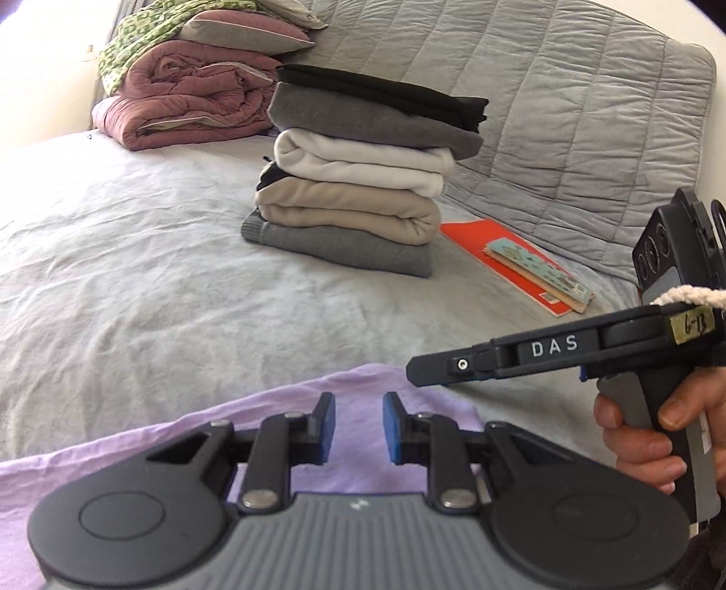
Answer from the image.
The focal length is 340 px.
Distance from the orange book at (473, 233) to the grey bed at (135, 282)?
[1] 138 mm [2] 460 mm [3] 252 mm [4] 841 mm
[2]

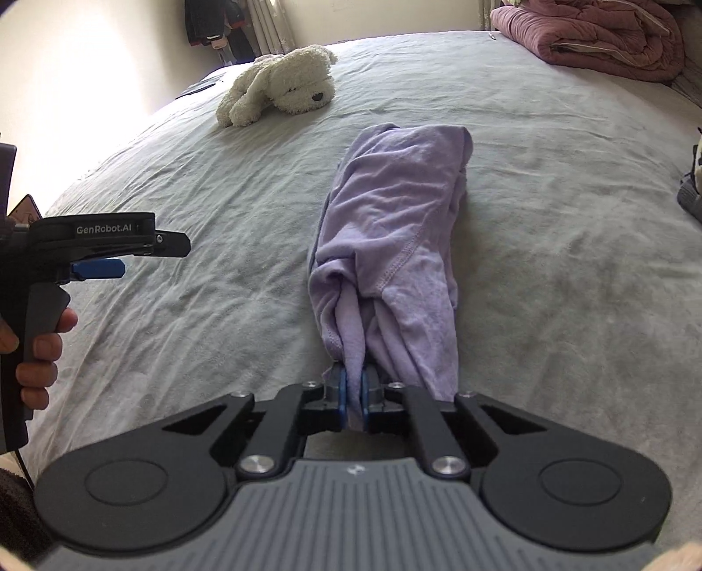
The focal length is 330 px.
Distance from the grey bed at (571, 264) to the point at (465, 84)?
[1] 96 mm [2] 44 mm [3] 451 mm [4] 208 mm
[3]

